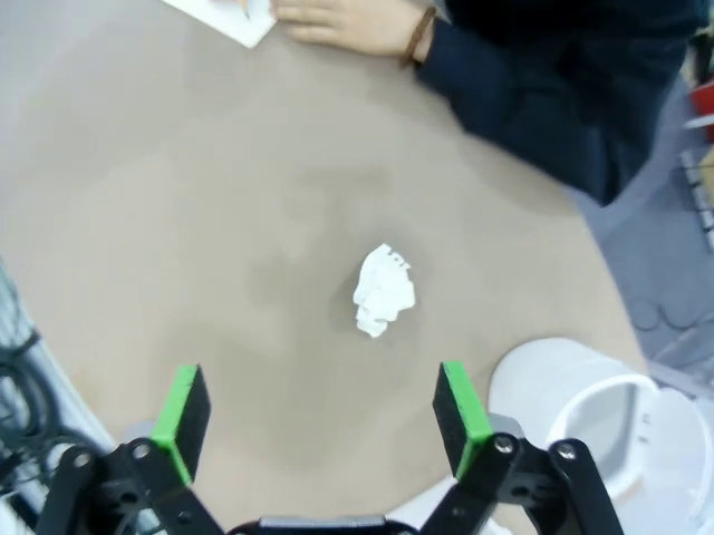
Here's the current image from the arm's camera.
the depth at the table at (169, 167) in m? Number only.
0.369

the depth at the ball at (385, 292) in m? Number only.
0.383

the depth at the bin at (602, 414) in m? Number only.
0.361

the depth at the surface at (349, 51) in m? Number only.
0.366

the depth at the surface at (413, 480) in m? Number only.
0.423

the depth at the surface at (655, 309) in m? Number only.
1.384

